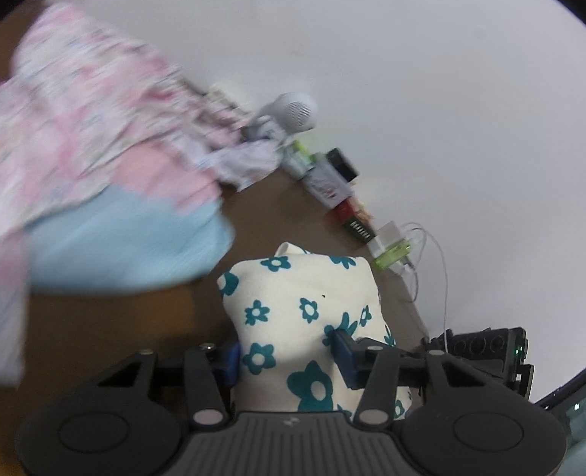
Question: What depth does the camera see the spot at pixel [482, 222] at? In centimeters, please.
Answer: ~77.9 cm

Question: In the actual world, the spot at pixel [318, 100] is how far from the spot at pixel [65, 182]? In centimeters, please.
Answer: ~50.6 cm

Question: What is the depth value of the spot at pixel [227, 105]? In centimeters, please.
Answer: ~46.3 cm

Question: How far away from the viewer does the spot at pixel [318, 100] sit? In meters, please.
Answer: ~0.525 m

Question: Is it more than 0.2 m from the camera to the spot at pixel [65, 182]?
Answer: nope

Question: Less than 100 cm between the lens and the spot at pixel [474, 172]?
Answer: yep

